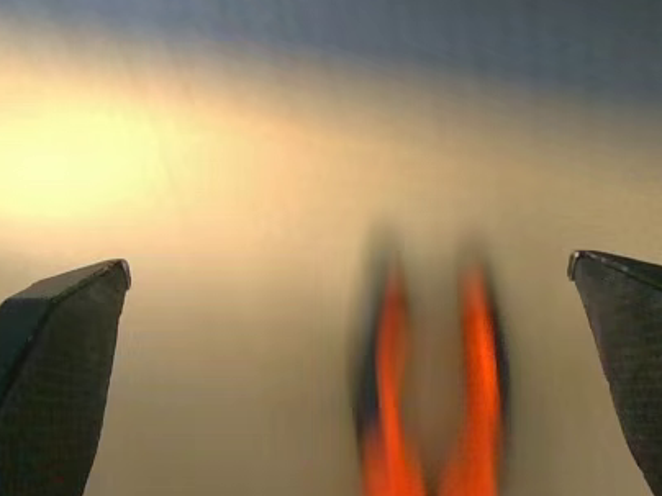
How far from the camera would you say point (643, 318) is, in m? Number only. 0.087
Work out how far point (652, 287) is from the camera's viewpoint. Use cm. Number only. 8.5
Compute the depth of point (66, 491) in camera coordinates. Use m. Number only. 0.076
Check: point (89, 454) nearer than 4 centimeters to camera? no
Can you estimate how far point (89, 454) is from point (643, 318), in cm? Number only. 7.5
